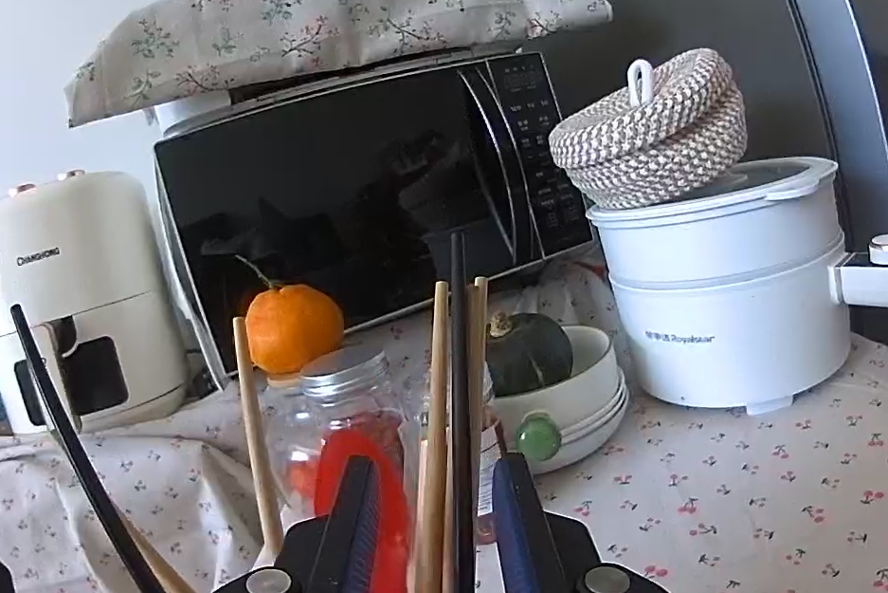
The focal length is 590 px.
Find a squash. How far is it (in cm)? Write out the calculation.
Position in the image: (295, 325)
Opposite edges: (246, 333), (343, 323)
Span in the image = sqrt((343 - 246)^2 + (333 - 323)^2) = 98 px
Actual span ≈ 7.9 cm
Depth = focal length * actual span / span in the image = 590 * 7.9 / 98 = 47.6 cm
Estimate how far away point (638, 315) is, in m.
0.47
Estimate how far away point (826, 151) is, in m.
0.50
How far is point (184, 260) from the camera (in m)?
0.52
